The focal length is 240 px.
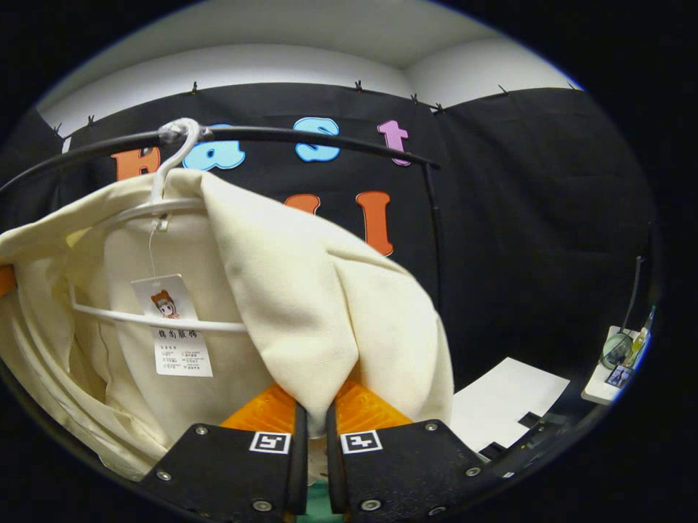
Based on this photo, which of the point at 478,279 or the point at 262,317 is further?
the point at 478,279

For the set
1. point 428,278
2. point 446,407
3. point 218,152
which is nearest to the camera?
point 446,407

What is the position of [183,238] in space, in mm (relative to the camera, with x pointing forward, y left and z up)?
(130, 113, 19)

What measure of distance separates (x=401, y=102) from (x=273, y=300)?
4.750 ft

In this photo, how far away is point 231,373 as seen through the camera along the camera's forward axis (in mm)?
136

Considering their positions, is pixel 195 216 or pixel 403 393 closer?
pixel 403 393

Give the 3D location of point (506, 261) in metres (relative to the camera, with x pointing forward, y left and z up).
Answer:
(1.008, -0.828, 0.004)

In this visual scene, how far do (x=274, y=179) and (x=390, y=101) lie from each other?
0.879 metres

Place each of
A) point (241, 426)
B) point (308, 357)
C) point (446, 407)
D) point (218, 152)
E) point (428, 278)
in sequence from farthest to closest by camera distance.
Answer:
point (428, 278)
point (218, 152)
point (446, 407)
point (308, 357)
point (241, 426)

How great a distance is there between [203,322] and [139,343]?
83 mm

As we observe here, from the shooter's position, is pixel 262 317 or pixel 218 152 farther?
pixel 218 152

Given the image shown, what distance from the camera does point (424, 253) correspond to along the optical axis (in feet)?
3.507

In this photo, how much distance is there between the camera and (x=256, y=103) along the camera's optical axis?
2.375ft

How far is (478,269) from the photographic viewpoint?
1.162 m

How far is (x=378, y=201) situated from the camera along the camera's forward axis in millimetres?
962

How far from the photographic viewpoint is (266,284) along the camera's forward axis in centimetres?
10.3

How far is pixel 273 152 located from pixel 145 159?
0.548m

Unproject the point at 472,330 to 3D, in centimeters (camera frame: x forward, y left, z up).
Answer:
(121.9, -77.0, -46.2)

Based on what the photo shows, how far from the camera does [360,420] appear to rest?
79mm

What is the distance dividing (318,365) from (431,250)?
42.41 inches

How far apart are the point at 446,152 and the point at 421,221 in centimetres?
55.2

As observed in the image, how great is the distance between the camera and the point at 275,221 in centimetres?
11.5

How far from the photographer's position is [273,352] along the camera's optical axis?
0.329 ft
